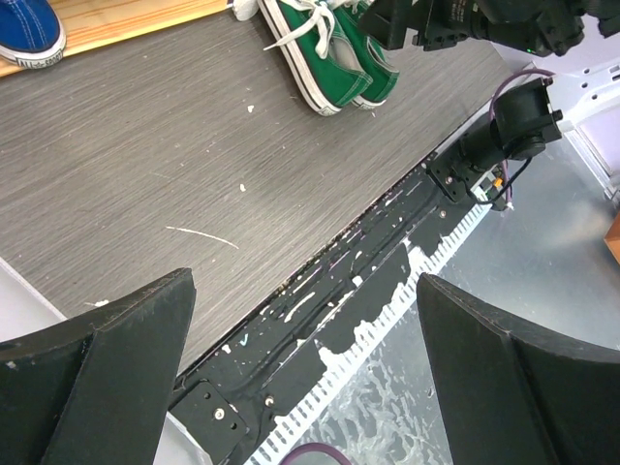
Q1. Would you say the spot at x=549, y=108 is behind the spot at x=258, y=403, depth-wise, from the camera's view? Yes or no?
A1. yes

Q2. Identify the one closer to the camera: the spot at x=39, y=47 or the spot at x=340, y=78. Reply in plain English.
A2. The spot at x=39, y=47, it seems.

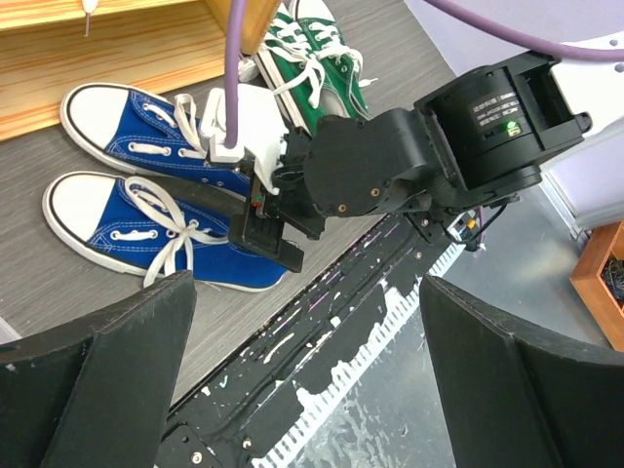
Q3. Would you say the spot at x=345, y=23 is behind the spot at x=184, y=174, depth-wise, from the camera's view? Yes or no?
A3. yes

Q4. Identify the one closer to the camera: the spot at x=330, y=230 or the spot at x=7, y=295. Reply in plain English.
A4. The spot at x=7, y=295, it seems.

